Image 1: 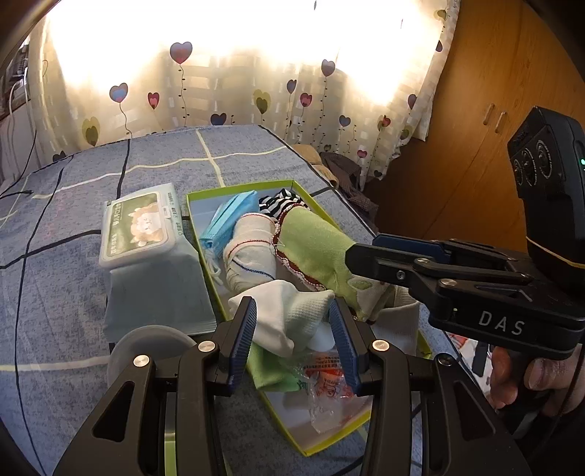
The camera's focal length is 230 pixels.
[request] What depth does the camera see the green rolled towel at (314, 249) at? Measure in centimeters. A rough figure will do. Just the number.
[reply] 18
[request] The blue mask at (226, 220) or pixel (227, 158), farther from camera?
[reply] pixel (227, 158)
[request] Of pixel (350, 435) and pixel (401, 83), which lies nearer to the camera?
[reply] pixel (350, 435)
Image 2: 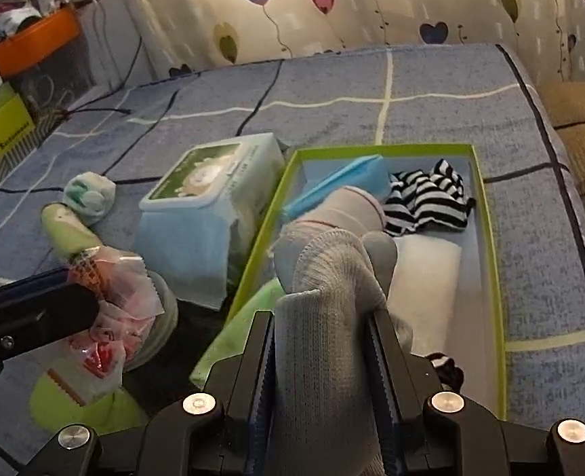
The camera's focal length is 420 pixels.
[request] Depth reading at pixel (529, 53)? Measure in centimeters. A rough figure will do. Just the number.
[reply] 55
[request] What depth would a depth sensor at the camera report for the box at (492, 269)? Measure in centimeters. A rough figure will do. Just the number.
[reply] 22
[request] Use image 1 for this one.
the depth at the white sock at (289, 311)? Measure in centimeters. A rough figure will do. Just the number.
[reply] 15
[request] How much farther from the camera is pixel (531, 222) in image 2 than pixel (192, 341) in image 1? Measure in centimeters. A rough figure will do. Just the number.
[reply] 15
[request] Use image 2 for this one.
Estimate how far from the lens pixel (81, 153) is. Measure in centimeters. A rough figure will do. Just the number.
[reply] 57
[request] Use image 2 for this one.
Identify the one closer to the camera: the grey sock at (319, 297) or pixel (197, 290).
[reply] grey sock at (319, 297)
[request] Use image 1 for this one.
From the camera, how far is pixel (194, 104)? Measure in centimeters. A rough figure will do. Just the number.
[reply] 47
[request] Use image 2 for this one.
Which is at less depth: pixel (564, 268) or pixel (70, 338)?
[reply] pixel (70, 338)
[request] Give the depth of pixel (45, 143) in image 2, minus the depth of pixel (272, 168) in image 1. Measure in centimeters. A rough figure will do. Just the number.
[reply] 27
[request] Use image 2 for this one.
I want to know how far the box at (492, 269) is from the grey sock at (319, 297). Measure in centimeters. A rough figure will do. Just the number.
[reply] 17
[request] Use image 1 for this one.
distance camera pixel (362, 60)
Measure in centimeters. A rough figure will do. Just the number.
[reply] 55
